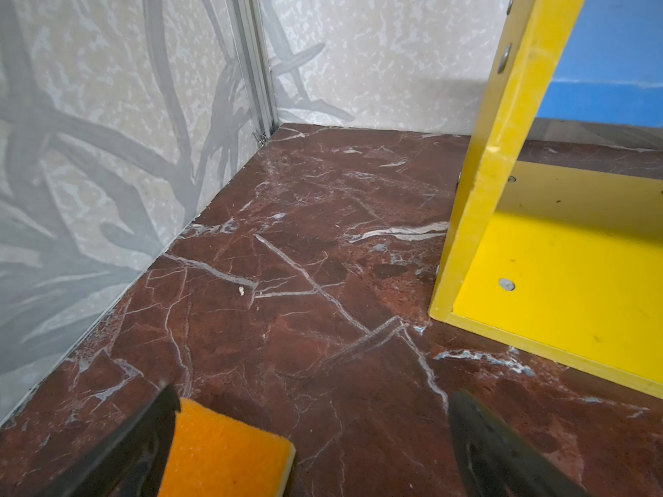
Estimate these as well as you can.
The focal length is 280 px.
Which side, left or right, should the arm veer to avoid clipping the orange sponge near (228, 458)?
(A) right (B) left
(A) right
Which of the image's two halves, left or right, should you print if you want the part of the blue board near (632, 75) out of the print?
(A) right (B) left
(B) left
